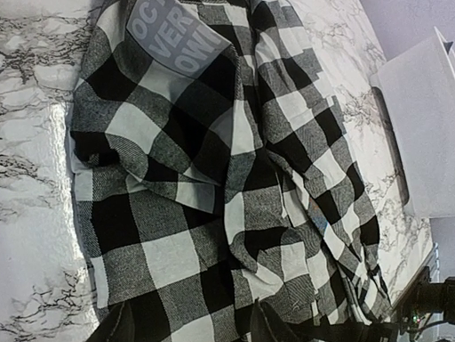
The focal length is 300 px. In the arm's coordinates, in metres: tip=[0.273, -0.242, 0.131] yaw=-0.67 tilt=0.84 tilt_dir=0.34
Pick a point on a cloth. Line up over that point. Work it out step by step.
Cloth: at (167, 166)
Spot straight below the gripper: (110, 279)
Gap right in the picture ≈ 0.040 m
Gap up in the picture ≈ 0.080 m
Picture right, in the arm's axes = (cos(yaw), sin(yaw)) = (cos(-0.67), sin(-0.67)) = (0.784, -0.621)
Picture up, in the arm's axes = (-sin(yaw), cos(yaw)) = (0.621, 0.784)
Move = gap right × picture right + gap up × picture up = 0.040 × (0.784, -0.621) + 0.080 × (0.621, 0.784) = (0.081, 0.038) m
Target = tip + move = (0.273, -0.242) + (0.081, 0.038) = (0.354, -0.204) m
Distance to move = √(0.081² + 0.038²) = 0.089 m
Lined up before the move (within 0.02 m)? 0.089 ≥ 0.02, so no
